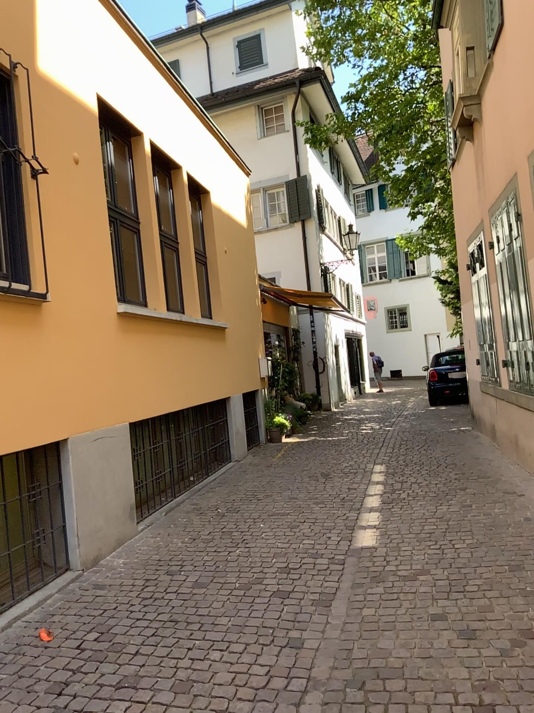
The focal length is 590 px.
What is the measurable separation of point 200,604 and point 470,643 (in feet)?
5.38

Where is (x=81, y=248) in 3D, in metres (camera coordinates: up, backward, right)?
(0.89, -4.97, -1.57)

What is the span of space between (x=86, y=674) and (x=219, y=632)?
74 cm

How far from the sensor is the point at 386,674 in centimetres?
276

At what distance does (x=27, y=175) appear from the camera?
170 inches

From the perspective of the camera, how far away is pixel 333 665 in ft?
9.48

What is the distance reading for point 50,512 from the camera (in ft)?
14.5

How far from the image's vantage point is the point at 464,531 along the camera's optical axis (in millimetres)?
4574

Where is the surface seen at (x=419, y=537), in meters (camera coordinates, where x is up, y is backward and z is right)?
(-1.42, -4.60, 1.18)

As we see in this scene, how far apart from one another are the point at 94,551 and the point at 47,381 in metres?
1.46

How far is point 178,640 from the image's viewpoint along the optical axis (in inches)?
129

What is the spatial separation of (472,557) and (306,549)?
4.11 ft

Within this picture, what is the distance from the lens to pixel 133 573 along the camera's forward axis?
14.2 ft

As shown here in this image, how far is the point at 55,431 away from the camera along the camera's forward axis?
432 centimetres

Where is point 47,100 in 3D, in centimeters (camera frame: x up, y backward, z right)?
(202, -472, -176)

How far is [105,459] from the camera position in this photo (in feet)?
16.3
